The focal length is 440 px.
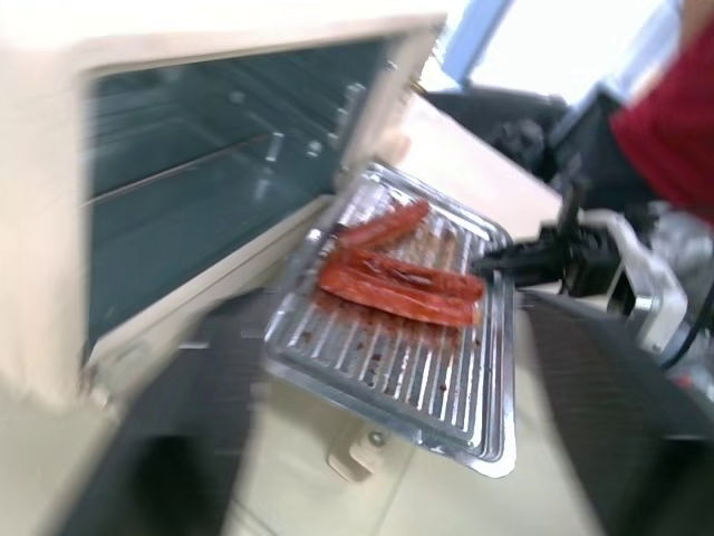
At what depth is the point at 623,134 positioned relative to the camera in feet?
2.858

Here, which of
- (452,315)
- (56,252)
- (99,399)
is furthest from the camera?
(452,315)

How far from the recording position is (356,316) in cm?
24.8

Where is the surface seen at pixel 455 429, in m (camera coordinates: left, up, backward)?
(-0.049, -0.078, -0.216)

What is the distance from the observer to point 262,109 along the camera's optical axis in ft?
1.191

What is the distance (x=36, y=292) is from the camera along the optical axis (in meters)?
0.152

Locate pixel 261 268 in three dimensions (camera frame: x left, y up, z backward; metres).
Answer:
(0.066, 0.001, -0.303)

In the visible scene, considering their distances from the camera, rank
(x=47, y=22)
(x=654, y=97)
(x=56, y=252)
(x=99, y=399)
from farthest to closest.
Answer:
(x=654, y=97), (x=99, y=399), (x=56, y=252), (x=47, y=22)

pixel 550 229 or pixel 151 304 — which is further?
pixel 550 229

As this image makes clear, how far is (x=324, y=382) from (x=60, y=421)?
4.80 inches

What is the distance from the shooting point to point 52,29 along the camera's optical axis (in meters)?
0.098

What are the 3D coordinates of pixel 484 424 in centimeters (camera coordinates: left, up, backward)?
(-6.5, -7.9, -22.4)

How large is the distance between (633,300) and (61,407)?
314 millimetres

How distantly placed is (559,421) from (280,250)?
25.9 cm

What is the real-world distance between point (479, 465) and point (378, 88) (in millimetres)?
255

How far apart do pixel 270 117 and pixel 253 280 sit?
149 mm

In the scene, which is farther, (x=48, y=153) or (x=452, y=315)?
(x=452, y=315)

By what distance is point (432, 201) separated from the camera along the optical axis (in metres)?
0.363

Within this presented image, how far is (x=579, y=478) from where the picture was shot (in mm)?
77

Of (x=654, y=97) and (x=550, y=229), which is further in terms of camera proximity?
(x=654, y=97)

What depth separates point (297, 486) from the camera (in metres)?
0.235

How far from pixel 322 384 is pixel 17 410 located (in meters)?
0.138

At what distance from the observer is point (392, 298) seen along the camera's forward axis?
0.255 metres
